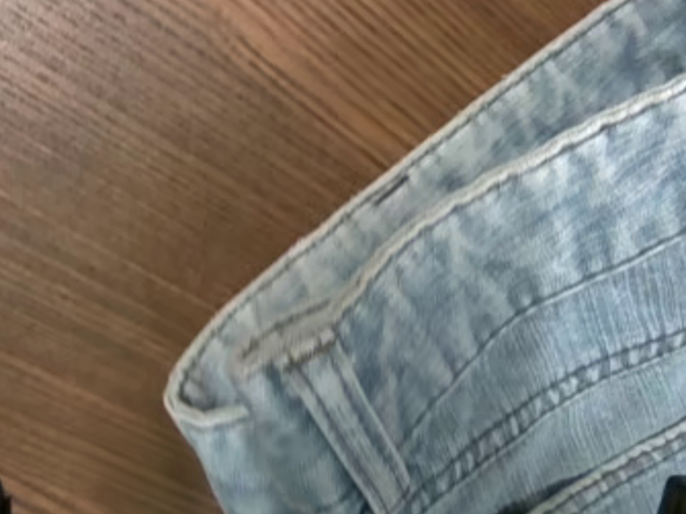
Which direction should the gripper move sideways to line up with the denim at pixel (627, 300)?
Right
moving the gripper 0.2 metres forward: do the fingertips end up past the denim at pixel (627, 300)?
Yes
